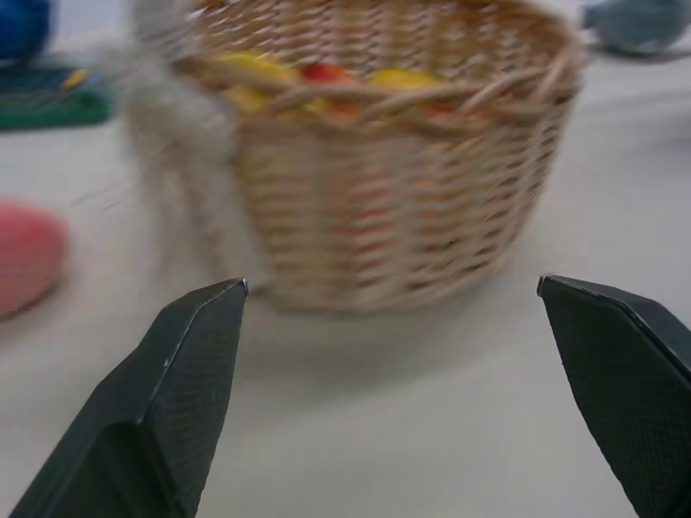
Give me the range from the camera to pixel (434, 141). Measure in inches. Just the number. 5.3
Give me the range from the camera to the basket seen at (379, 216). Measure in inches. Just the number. 5.9
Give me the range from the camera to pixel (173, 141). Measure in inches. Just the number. 5.9
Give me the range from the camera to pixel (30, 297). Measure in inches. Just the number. 7.7
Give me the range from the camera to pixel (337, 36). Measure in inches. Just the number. 11.2
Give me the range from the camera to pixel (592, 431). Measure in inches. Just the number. 3.2
